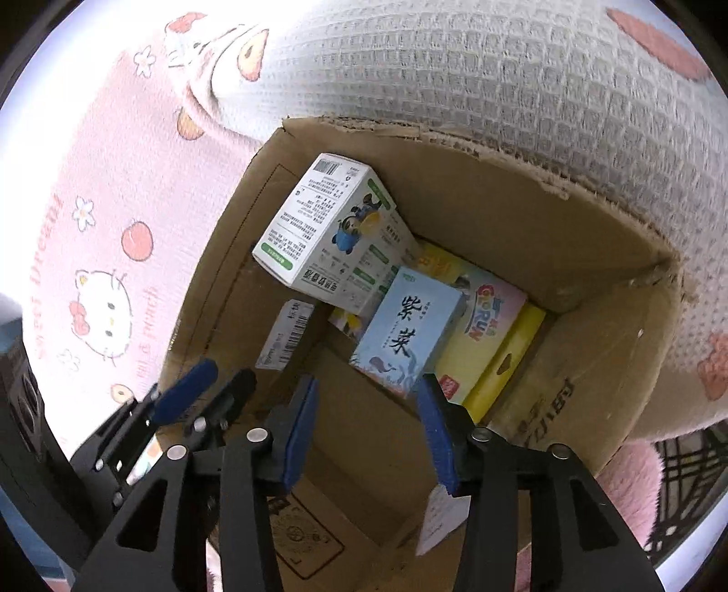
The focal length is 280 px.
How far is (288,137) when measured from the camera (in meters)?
0.183

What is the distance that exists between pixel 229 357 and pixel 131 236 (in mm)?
314

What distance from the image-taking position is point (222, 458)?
2.46 inches

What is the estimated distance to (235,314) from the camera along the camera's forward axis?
21.5 centimetres

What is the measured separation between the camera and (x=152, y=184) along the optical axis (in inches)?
11.04

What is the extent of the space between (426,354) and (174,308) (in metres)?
0.438

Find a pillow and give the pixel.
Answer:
(455, 78)

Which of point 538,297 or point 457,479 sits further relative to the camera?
point 538,297

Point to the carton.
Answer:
[537,255]

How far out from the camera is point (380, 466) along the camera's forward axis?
0.928ft

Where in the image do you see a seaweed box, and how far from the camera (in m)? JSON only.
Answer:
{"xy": [410, 333], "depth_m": 0.236}

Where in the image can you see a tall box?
(328,232)

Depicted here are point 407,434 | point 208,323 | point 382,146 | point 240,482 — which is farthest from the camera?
point 407,434

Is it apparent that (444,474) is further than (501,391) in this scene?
No

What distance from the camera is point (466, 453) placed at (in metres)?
0.072

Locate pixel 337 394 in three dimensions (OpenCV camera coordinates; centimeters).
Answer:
(-3.2, 10.3, 31.9)

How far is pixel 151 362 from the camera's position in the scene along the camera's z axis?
1.417 feet

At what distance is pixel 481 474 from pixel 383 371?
0.180 metres

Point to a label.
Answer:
(287, 335)

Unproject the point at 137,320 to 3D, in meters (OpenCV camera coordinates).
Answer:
(-0.418, 0.025, 0.389)

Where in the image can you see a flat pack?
(487, 328)

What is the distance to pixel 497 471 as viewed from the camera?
60 mm

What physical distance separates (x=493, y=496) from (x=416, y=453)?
247 mm
